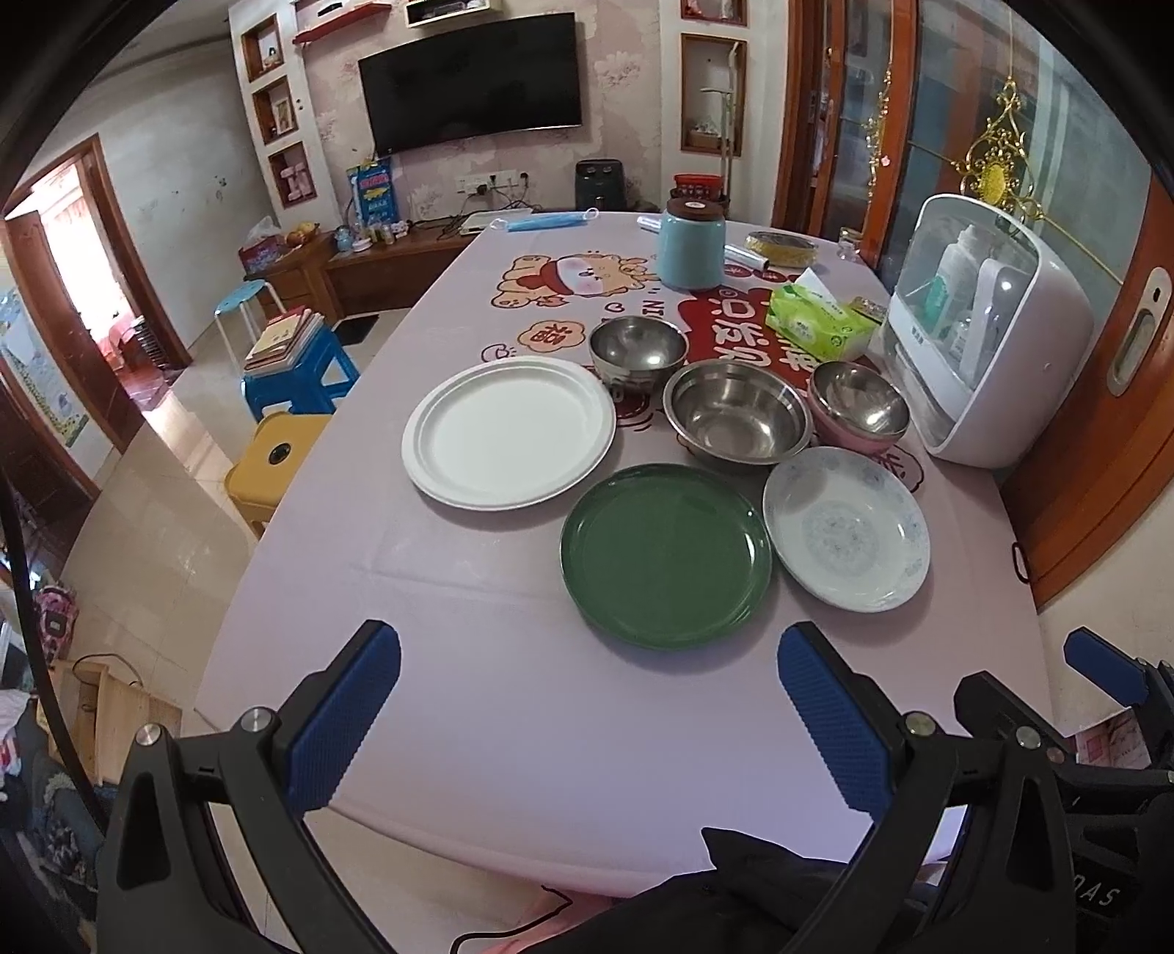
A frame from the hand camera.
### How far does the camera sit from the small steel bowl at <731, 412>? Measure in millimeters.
462 mm

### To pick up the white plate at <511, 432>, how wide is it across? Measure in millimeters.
225 mm

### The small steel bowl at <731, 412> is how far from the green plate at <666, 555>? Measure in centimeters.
19.2 cm

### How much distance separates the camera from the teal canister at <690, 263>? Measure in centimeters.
59.8 cm

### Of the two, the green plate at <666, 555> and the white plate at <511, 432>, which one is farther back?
the white plate

